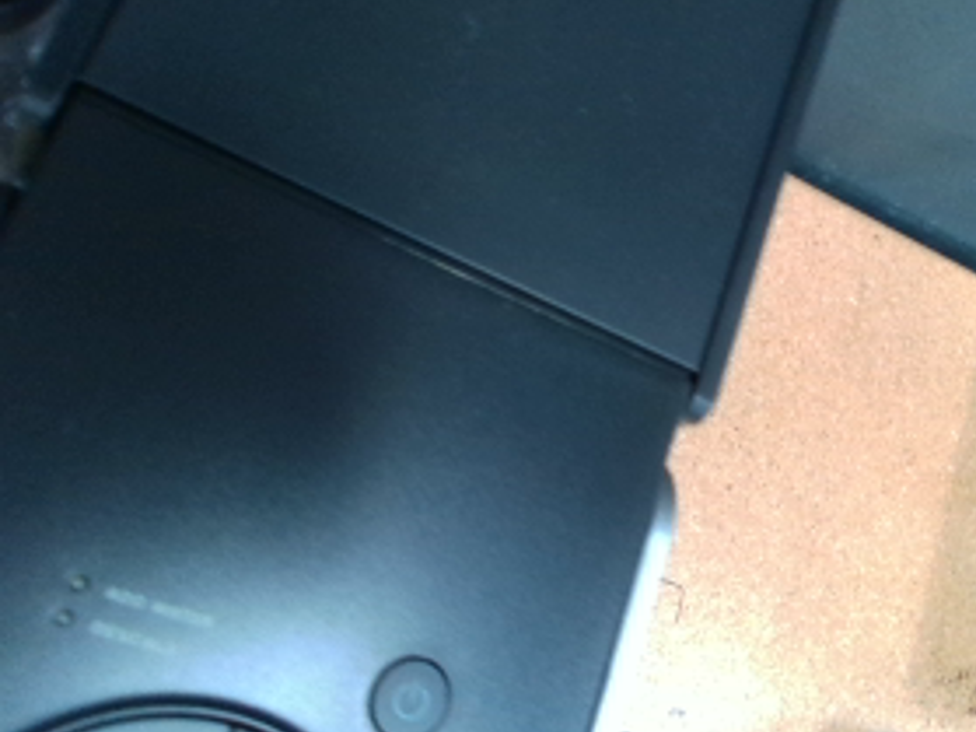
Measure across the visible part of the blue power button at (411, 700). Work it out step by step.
Physical span ≈ 1.2 cm
Edges: (372, 700), (449, 700)
Span in pixels = 449 - 372 = 77 px
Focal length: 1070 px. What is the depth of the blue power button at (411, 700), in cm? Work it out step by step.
Distance = focal length * physical span / span in pixels = 1070 * 1.2 / 77 = 16.7 cm
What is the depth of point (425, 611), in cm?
16.3
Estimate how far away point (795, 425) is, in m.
0.570
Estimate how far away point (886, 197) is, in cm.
61.5
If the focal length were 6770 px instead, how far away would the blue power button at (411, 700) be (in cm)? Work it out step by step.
Distance = focal length * physical span / span in pixels = 6770 * 1.2 / 77 = 105.5 cm
